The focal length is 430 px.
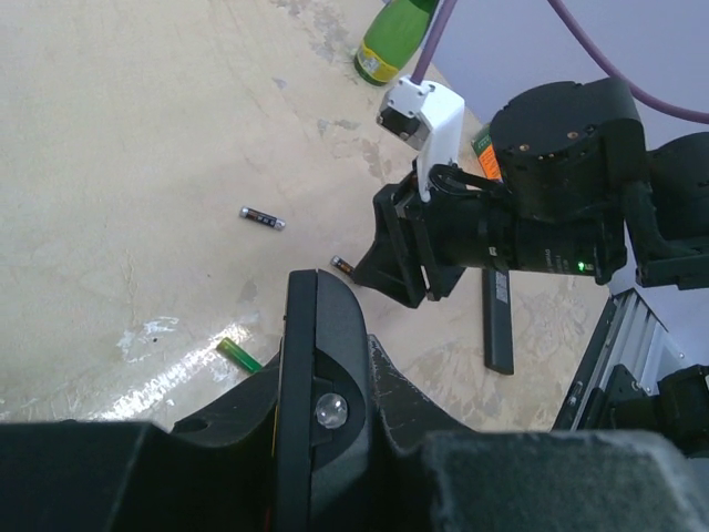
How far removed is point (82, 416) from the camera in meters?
0.28

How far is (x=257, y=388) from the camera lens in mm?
92

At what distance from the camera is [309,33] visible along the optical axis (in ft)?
1.91

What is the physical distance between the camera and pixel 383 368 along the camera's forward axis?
10.7cm

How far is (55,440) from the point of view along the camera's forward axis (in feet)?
0.10

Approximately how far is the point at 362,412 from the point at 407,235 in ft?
0.83

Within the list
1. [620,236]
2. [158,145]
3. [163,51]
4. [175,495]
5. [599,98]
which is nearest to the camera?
[175,495]

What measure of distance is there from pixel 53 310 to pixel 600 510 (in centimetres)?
34.9

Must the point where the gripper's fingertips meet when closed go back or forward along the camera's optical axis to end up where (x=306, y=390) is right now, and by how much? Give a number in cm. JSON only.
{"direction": "back", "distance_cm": 8.3}

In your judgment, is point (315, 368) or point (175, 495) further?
point (315, 368)

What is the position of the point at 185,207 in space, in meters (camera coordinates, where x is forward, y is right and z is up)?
(0.378, -0.155, 0.054)

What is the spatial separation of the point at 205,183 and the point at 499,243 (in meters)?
0.27

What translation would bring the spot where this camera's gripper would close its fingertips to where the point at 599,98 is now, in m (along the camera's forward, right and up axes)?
(0.059, 0.123, 0.107)

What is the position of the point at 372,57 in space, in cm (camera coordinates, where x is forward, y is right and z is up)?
(57.4, 1.5, 28.4)

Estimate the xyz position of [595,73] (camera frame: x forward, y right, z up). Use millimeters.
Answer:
(634, 347, 291)

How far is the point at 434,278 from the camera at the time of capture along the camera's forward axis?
32.2 cm

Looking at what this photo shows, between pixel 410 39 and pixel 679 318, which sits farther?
pixel 679 318

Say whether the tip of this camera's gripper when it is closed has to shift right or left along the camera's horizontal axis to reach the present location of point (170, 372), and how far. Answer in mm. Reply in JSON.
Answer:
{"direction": "left", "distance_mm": 133}

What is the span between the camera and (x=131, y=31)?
428 mm

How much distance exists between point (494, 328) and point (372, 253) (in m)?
0.23

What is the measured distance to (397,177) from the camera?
0.55 metres

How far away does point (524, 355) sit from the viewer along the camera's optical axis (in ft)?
1.76

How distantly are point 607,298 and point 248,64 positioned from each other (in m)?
0.65

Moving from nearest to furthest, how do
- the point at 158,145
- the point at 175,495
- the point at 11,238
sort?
the point at 175,495
the point at 11,238
the point at 158,145

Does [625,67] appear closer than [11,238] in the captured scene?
No

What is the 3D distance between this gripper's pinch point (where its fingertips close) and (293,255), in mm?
277

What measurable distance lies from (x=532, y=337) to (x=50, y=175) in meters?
0.54
